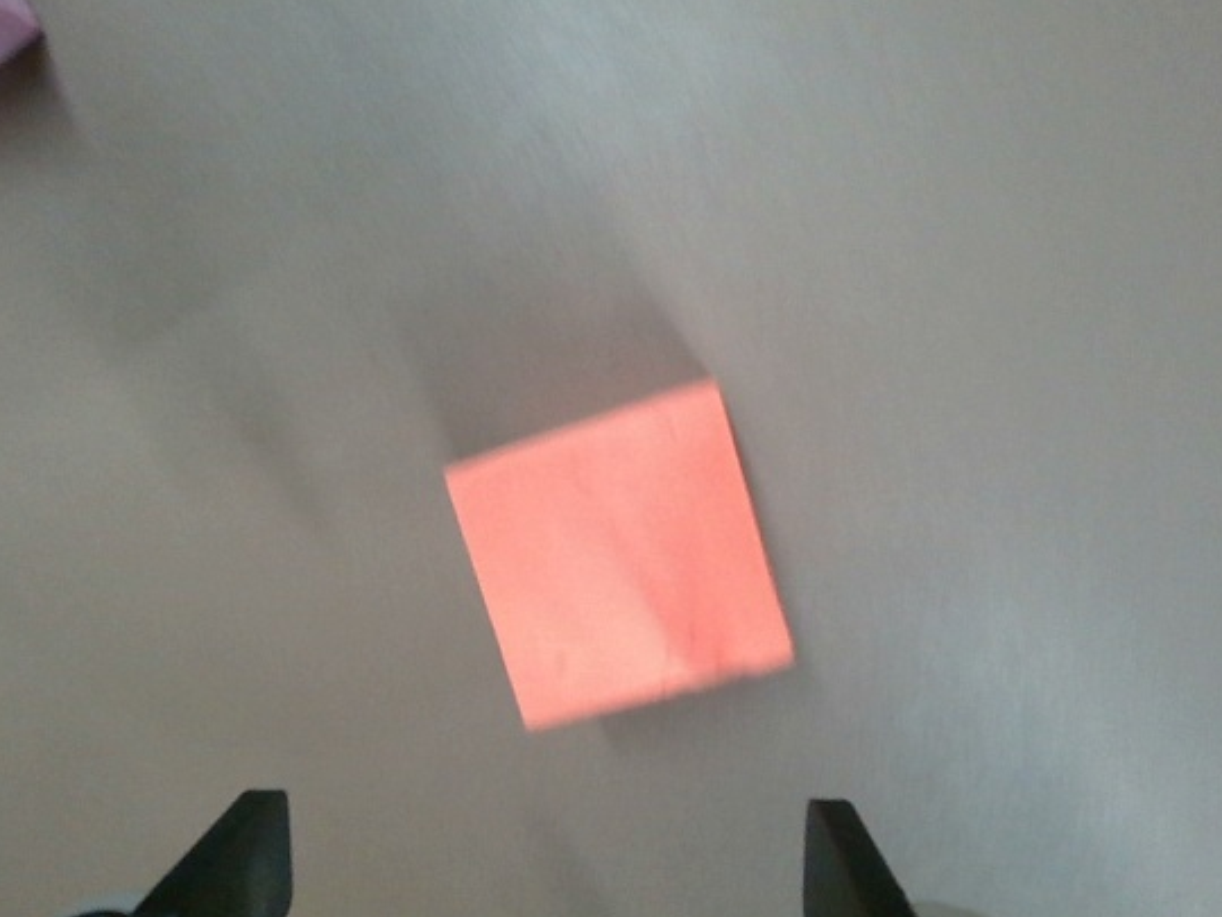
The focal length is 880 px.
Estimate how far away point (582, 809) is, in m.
0.263
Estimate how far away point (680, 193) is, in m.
0.231
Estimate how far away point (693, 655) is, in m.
0.189
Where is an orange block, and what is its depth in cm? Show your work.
Pixel: (609, 530)
Opposite edges: (579, 424), (662, 697)
Span in pixels = sqrt((662 - 579)^2 + (697 - 424)^2) = 285 px
Actual span: about 6.2 cm
Distance = focal length * actual span / span in pixels = 880 * 6.2 / 285 = 19.1 cm
